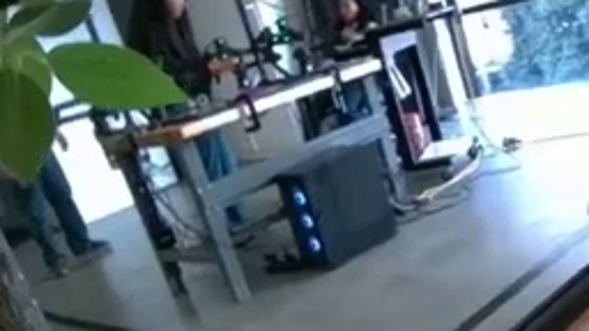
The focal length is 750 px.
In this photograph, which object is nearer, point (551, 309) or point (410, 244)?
point (551, 309)

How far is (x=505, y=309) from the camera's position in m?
2.492

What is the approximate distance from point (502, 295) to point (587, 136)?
2205 mm

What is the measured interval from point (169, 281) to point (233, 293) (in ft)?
2.121

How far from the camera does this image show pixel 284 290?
349.0 cm

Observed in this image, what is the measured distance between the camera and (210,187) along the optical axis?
3540 millimetres

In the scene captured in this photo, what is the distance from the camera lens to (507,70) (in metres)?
4.784

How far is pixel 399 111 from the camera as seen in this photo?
430.6cm

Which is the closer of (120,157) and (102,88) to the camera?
(102,88)

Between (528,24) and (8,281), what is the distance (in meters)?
4.836

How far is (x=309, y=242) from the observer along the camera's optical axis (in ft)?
11.712

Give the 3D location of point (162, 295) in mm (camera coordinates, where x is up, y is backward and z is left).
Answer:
(-679, -4043, 666)

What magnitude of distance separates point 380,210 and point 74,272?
2.413m

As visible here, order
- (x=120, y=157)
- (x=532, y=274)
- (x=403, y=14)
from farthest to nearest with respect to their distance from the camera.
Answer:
(x=403, y=14) → (x=120, y=157) → (x=532, y=274)

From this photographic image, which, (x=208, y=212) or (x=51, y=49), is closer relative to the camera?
(x=51, y=49)

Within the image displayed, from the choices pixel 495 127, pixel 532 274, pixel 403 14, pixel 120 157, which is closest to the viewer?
pixel 532 274

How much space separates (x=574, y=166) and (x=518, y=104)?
0.931m

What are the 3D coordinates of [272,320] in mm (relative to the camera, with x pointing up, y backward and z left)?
(-649, -3165, 89)

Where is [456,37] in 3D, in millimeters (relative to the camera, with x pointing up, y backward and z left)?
(843, -4957, -1068)

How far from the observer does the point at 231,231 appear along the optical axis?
12.399ft

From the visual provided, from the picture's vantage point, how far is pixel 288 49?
13.070 feet

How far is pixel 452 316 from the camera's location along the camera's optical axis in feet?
8.534

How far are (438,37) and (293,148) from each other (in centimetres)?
170.8
